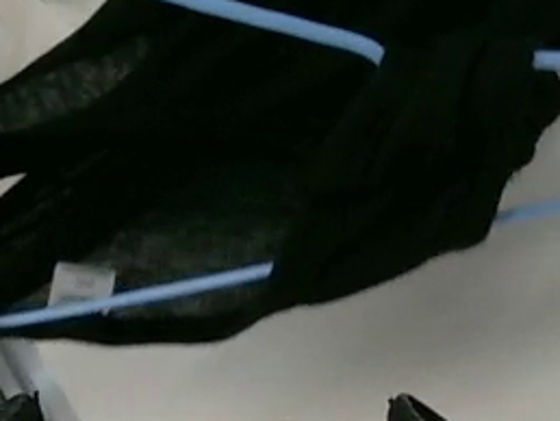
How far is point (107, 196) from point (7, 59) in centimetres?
20.5

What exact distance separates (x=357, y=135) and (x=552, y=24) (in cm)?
17.1

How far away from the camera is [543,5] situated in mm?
364

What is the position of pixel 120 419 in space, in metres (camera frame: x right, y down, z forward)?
(-0.078, 0.102, 0.402)

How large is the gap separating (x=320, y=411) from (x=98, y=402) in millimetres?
115

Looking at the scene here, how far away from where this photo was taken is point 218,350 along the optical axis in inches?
15.72

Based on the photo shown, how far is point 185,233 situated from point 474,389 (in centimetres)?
14.7

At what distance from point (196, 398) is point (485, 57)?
22.9 centimetres

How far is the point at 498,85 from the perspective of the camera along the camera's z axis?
0.224m

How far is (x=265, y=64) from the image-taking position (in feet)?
1.003

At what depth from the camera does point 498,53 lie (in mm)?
226

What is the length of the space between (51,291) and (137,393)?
5.51 inches

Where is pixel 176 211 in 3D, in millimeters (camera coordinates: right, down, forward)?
(-35, 1, 287)

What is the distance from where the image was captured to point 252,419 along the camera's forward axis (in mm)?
379

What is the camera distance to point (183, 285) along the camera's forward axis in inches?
10.48

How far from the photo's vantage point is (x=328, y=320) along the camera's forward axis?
0.386 m

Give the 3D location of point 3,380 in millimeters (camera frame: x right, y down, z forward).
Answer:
(-147, 90, 438)

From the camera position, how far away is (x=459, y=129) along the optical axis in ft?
0.745

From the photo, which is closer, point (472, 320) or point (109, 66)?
point (109, 66)
